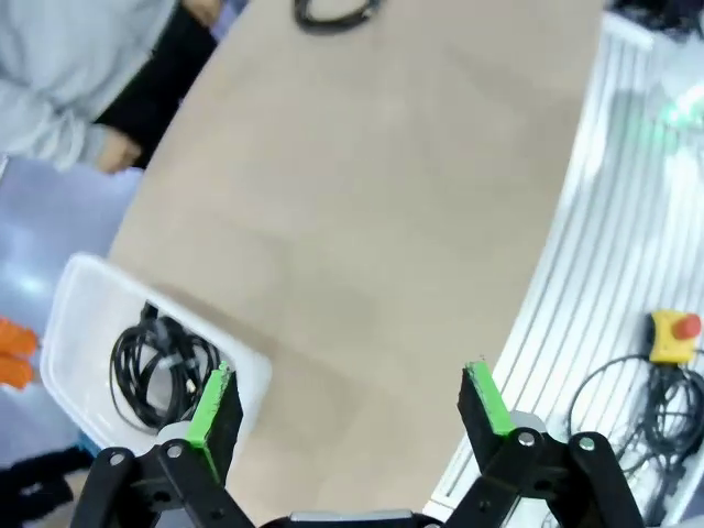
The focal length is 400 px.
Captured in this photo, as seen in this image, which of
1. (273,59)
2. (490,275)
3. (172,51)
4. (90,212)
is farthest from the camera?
(90,212)

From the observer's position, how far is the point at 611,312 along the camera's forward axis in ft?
1.766

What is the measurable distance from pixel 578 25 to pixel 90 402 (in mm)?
983

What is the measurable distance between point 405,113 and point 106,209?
1.820m

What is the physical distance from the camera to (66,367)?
48.5 centimetres

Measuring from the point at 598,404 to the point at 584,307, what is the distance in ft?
0.519

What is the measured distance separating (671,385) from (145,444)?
828 mm

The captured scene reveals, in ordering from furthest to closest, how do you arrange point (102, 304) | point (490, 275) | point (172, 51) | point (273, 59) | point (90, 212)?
1. point (90, 212)
2. point (172, 51)
3. point (273, 59)
4. point (102, 304)
5. point (490, 275)

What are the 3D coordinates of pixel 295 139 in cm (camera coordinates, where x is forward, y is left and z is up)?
(53.3, 7.7, 18.6)

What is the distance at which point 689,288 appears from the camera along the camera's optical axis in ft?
1.662

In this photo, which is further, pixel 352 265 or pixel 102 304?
pixel 102 304

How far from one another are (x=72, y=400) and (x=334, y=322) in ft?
1.294

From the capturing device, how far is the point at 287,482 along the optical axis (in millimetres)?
464

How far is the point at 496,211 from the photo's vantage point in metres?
0.460

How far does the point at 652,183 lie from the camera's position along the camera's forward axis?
1.791 ft

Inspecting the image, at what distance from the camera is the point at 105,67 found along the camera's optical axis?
0.568 metres

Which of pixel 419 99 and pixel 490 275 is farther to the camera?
pixel 419 99

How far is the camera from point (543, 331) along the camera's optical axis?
0.560 metres

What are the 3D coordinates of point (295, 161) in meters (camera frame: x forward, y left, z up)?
(0.528, 0.075, 0.152)

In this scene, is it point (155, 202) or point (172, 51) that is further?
point (172, 51)

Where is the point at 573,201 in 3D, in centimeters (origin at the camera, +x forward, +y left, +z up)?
(57.5, -36.6, 11.5)

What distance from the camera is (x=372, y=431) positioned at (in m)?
0.453

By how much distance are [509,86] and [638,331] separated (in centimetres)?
43.3
